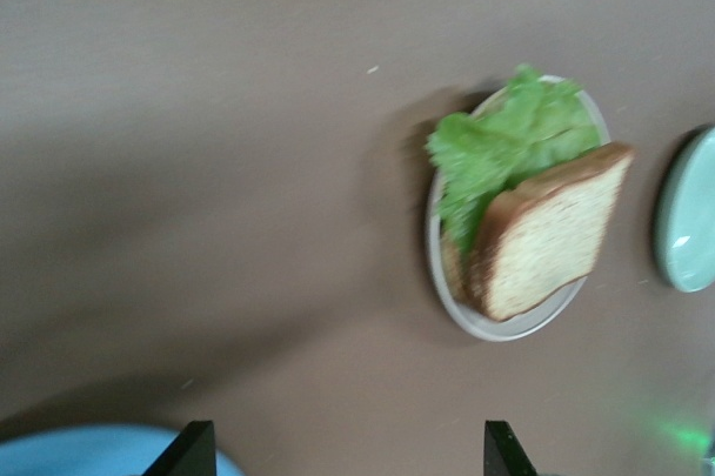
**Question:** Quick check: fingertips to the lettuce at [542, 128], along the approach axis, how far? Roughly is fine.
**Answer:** About 16 centimetres.

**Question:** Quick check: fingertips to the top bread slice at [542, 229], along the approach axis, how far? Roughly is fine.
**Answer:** About 14 centimetres.

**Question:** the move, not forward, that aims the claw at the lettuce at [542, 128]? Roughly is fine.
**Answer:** Right 12 centimetres and up 14 centimetres.

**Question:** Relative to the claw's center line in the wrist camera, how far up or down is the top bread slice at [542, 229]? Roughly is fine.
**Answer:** Up 7 centimetres.

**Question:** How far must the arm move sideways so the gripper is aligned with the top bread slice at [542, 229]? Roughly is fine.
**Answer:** Right 12 centimetres.

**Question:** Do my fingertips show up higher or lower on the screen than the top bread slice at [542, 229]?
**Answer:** Lower.

